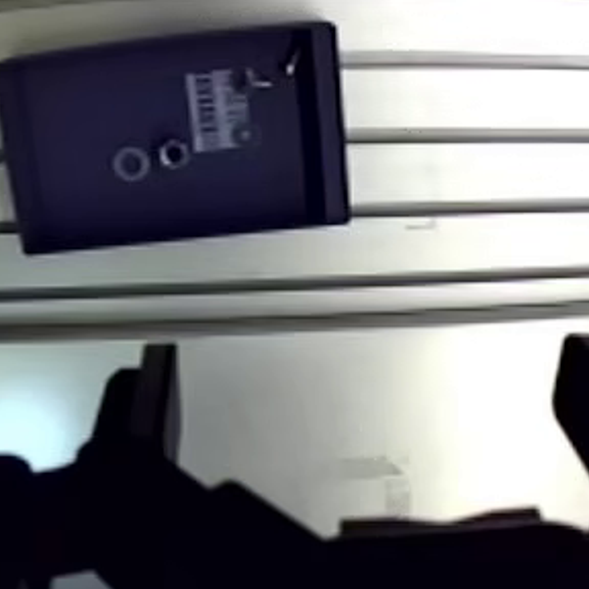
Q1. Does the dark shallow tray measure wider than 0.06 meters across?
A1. yes

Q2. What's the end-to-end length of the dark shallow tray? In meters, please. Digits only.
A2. 0.211

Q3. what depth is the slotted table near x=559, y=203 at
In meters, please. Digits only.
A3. 0.516

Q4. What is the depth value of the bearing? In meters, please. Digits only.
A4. 0.498

